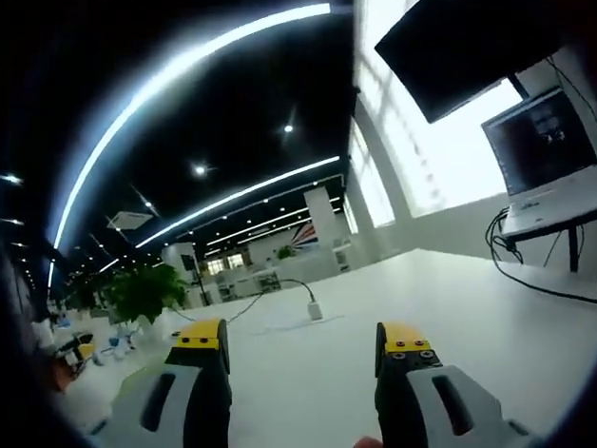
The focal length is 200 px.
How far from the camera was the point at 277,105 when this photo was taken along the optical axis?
2.51 m

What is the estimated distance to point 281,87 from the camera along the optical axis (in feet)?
7.26

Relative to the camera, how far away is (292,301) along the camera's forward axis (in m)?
0.82

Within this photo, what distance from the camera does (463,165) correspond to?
2.829 ft

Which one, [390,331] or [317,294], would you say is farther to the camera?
[317,294]

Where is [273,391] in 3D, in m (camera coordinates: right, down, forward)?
(-0.044, 0.260, 0.232)

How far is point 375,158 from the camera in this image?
2.53 meters

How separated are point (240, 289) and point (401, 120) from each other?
483.1 cm

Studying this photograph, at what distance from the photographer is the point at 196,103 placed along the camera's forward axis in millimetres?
1951

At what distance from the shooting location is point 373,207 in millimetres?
3785

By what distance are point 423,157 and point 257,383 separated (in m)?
1.72

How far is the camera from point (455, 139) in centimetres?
84.3

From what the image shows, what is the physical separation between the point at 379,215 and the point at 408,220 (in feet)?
4.81

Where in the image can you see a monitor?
(546, 146)

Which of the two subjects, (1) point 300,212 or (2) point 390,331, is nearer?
(2) point 390,331

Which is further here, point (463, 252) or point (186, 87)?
point (186, 87)

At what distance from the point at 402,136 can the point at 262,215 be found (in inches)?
186.28

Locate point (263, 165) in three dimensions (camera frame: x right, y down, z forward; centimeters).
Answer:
(-71.6, -120.4, 396.1)
